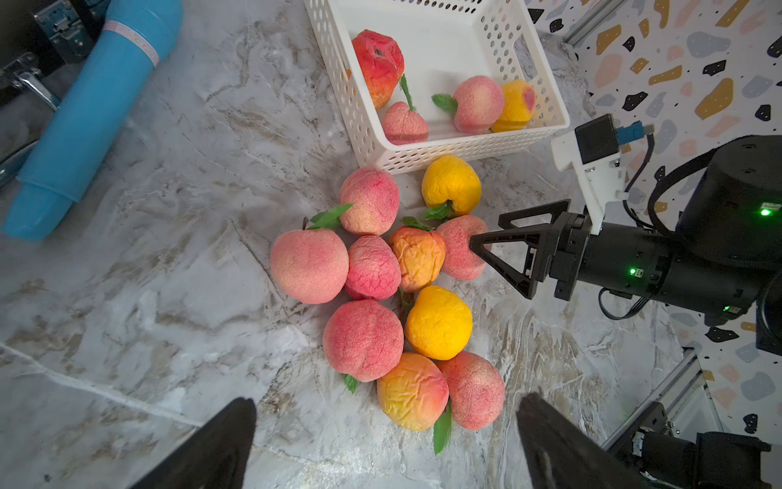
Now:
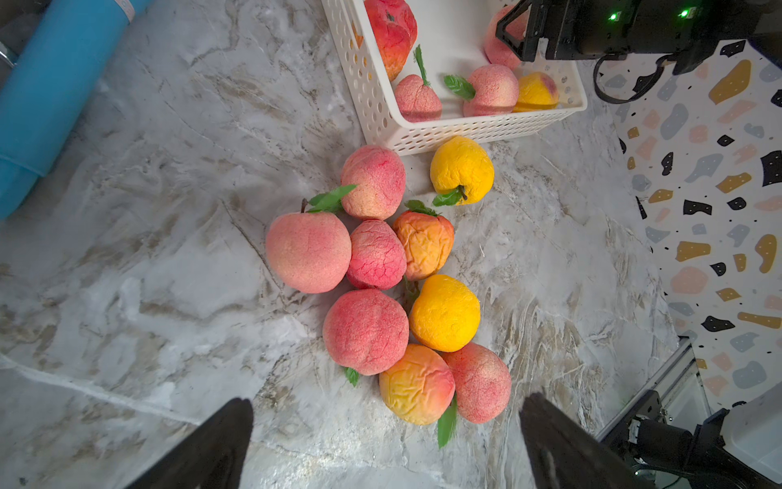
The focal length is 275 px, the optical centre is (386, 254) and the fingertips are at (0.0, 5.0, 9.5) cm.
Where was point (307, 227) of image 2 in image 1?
[308, 242]
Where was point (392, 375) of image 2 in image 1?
[388, 382]
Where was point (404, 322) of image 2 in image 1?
[398, 331]
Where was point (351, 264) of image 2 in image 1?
[349, 277]
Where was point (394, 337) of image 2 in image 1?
[388, 344]
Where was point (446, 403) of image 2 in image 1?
[440, 408]
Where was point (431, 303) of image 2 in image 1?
[425, 313]
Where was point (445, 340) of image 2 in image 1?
[439, 348]
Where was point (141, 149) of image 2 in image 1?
[161, 176]
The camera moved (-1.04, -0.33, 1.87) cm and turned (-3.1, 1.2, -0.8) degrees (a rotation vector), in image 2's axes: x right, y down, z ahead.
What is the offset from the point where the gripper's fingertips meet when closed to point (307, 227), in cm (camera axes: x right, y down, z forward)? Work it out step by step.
In image 1: (308, 242)
Lens distortion: small
Corrected for the turn = (308, 242) rotated by (3.1, -1.2, 0.8) degrees = (302, 226)
Shift in x = 302 − 307 = -5 px, too small to triangulate
Depth by eye ≈ 20.8 cm
Right of the camera = (x − centre x) × depth / focal length = (307 − 386) × 20.8 / 275 = -6.0 cm
Down from the camera = (y − centre y) × depth / focal length = (227 − 254) × 20.8 / 275 = -2.0 cm
From the fingertips = (right, down, depth) − fingertips = (-6.0, -2.0, 20.8) − (0.0, 5.0, 9.5) = (-6.0, -7.0, 11.3) cm
Would the fingertips close on that exact spot? no
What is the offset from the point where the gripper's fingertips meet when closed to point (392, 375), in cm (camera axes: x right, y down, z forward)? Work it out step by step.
In image 1: (388, 382)
Lens distortion: small
Corrected for the turn = (388, 382) rotated by (3.1, -1.2, 0.8) degrees = (381, 364)
Shift in x = 381 − 392 = -11 px
Pixels from centre = 381 − 386 = -5 px
Depth = (focal length × move right − pixels from centre × move ahead) / shift = (275 × (-1.04) − (-5) × 1.87) / (-11) = (-286 − (-9.35)) / (-11) = -276.65 / (-11) = 25.1 cm
Right of the camera ≈ 0.5 cm
Down from the camera ≈ 10.4 cm
From the fingertips = (right, down, depth) − fingertips = (0.5, 10.4, 25.1) − (0.0, 5.0, 9.5) = (0.5, 5.4, 15.6) cm
Would the fingertips close on that exact spot? no
